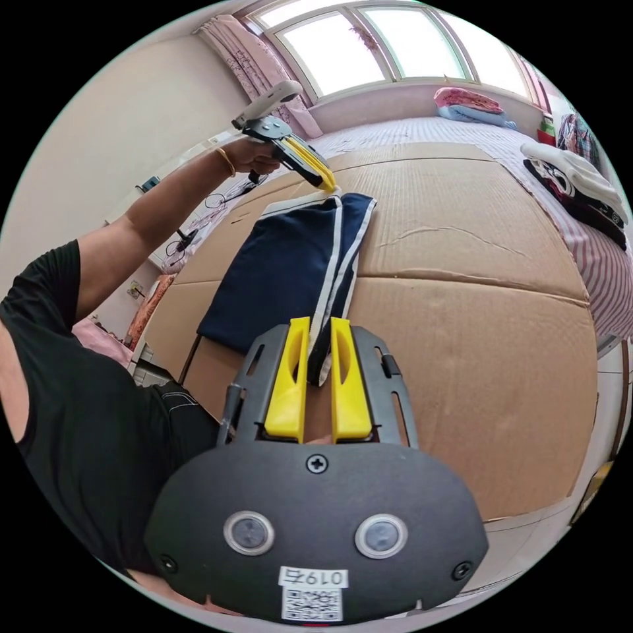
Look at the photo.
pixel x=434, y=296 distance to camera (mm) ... 252
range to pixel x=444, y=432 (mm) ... 168
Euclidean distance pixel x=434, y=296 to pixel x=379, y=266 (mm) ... 115
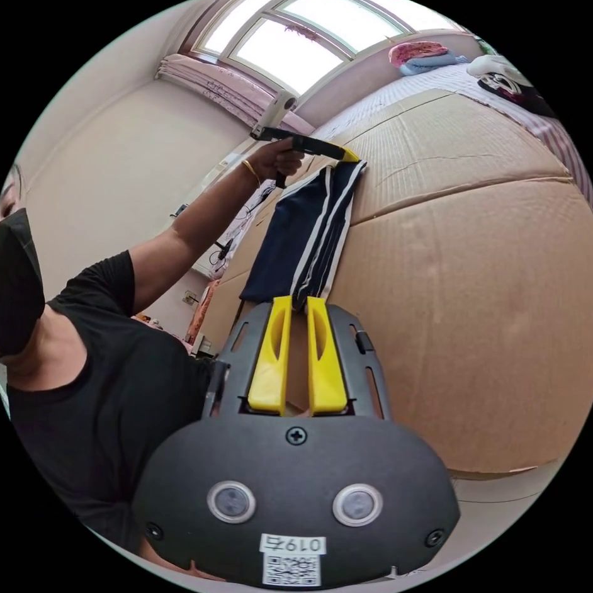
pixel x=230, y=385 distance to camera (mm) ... 63
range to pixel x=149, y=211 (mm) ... 1328
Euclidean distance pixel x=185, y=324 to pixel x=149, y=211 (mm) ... 1304
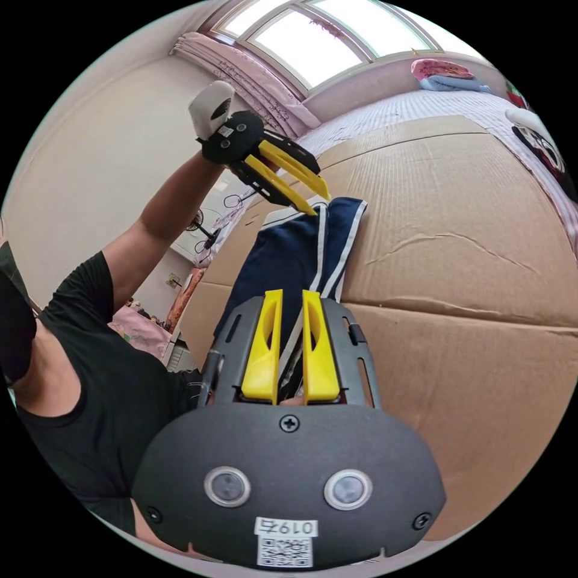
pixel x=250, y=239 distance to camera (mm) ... 795
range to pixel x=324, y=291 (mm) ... 280
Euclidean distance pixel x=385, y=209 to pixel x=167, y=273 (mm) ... 2234
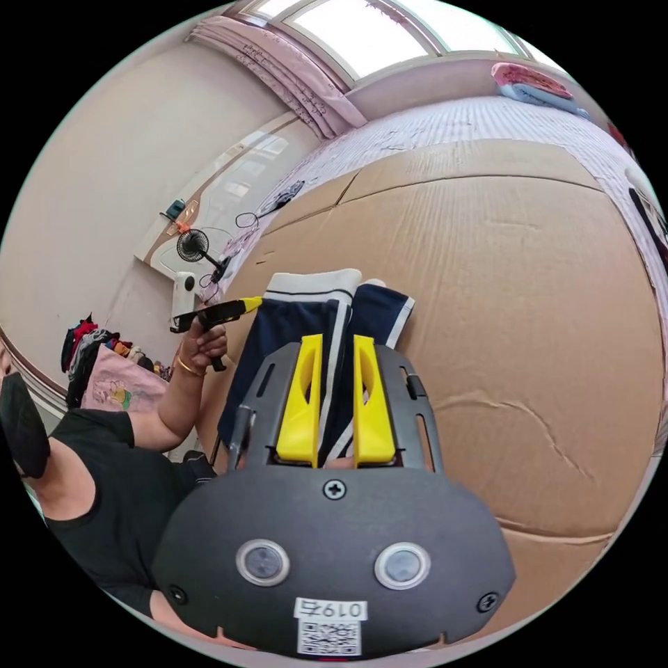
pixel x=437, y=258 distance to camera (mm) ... 304
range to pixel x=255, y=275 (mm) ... 818
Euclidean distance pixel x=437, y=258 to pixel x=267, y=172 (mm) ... 2465
